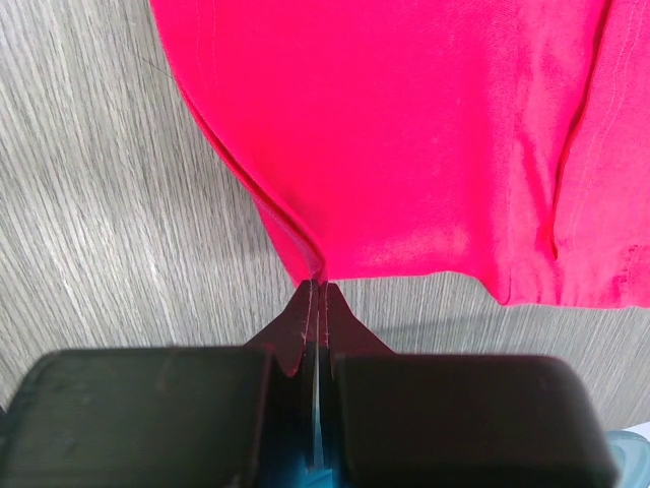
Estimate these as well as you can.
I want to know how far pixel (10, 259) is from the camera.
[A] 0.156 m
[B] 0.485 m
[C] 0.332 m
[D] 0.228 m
A
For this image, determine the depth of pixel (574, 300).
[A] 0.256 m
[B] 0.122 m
A
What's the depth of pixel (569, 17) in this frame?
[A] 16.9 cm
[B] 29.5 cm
A
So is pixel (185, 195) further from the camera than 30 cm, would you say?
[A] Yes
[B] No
B
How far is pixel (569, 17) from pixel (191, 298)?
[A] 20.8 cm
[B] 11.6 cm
A
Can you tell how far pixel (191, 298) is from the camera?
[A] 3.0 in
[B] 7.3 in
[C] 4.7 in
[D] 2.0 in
B
